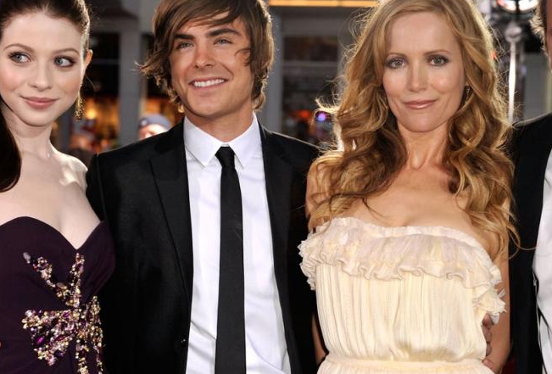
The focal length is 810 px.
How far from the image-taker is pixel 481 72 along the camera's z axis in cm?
262

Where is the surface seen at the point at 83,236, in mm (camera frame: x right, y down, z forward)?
(-574, 147, 2456)

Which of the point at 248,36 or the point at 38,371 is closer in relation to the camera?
the point at 38,371

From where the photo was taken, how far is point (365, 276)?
93.1 inches

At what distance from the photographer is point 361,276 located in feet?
7.81

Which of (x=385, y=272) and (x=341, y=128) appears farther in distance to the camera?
(x=341, y=128)

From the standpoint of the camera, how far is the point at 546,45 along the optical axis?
8.54 feet

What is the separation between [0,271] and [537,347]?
1.60 meters

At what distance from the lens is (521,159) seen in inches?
102

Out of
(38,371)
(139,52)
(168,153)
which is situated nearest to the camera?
(38,371)

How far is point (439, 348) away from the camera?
2.32 metres

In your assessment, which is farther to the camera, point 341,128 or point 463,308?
point 341,128

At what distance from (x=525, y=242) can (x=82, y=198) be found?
4.56ft

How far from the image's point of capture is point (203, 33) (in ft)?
8.89

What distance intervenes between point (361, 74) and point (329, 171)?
0.35 m

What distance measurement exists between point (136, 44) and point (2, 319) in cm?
1421

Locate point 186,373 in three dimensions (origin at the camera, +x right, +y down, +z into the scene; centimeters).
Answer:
(-27, 57, 249)

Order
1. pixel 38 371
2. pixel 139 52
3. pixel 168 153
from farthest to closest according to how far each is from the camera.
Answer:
pixel 139 52, pixel 168 153, pixel 38 371

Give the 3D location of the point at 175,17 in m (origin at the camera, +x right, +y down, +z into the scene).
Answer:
(-0.33, -0.56, 2.71)

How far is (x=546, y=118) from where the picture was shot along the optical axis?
2.71 metres

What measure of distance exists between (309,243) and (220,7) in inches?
33.6

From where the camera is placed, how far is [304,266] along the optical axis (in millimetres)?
2530

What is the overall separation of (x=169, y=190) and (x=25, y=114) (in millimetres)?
489
